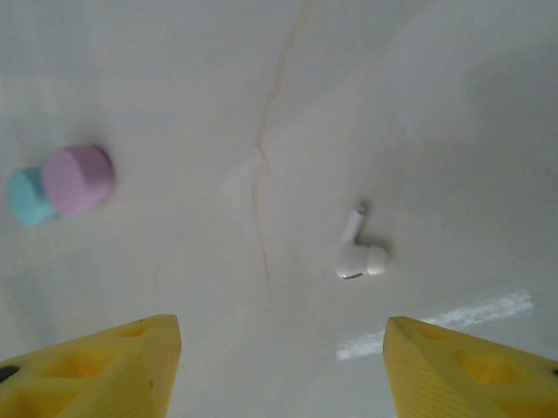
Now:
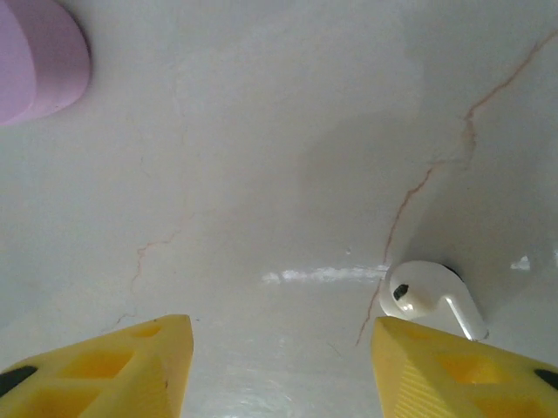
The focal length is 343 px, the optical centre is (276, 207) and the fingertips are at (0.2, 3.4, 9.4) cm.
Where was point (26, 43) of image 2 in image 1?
[79, 167]
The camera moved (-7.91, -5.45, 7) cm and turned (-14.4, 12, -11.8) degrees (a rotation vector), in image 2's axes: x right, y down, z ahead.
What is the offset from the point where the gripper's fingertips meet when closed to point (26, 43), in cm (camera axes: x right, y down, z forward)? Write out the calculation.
Same point in image 1: (79, 167)
Lens distortion: small
With the camera's turn undone = (79, 167) rotated by (14.4, -12, 11.8) degrees = (-29, -1)
Shift in x = -29 - 26 = -55 px
Pixels from centre = -29 - 276 = -305 px
Depth = (focal length * move right - pixels from centre * move ahead) / shift = (343 * (-7.91) - (-305) * 7) / (-55) = (-2713.13 - (-2135)) / (-55) = -578.13 / (-55) = 10.5 cm
Right of the camera ~ -7.8 cm
Down from the camera ~ -5.1 cm
From the fingertips = (right, down, depth) - fingertips = (-7.8, -5.1, 10.5) - (0.2, 3.4, 9.4) = (-8.0, -8.5, 1.1) cm
Would closing now pinch that exact spot? no
